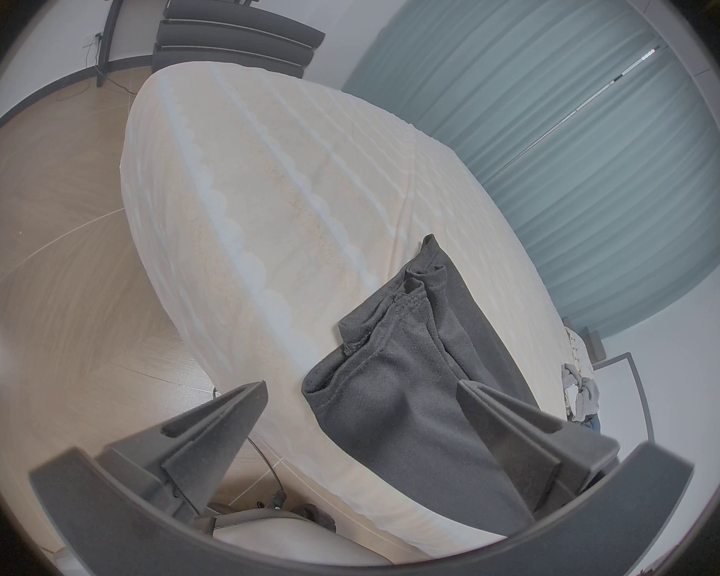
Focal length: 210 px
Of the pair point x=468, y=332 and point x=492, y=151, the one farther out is point x=492, y=151.
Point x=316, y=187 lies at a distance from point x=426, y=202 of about 8.4 inches.
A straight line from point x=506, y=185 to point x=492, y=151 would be 10.6 inches long.
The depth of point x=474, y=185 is 33.7 inches.
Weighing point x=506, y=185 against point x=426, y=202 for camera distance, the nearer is point x=426, y=202.
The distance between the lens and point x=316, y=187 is 6.9 inches.
